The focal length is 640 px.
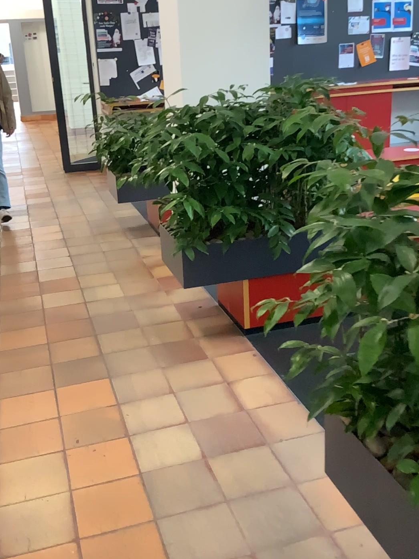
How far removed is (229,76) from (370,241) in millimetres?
2895

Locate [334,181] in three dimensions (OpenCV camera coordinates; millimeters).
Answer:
(272, -212, 1384)

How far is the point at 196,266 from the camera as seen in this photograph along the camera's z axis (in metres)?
3.31

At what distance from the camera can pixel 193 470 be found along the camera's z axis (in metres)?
2.38

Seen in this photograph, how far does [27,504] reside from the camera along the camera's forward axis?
2.24m

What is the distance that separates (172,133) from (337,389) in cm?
189

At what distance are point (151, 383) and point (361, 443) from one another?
1.52m

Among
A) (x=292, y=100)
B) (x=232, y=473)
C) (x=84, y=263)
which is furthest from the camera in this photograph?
(x=84, y=263)

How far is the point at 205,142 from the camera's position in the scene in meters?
3.02

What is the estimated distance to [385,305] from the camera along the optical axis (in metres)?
1.19

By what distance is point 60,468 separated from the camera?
242 centimetres

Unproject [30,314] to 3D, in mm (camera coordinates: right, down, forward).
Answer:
(-1057, 205, 3794)

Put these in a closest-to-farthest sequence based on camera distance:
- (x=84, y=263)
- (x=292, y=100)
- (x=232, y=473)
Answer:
(x=232, y=473) < (x=292, y=100) < (x=84, y=263)

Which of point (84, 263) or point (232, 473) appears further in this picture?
point (84, 263)

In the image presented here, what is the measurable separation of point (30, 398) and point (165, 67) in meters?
2.17

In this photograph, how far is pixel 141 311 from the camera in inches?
148

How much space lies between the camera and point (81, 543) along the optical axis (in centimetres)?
206

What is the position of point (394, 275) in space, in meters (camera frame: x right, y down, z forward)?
(0.39, -0.01, 1.34)

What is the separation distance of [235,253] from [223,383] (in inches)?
27.7

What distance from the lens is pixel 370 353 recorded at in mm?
1126

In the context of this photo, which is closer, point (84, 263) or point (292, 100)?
point (292, 100)

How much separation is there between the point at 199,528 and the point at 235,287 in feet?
4.96
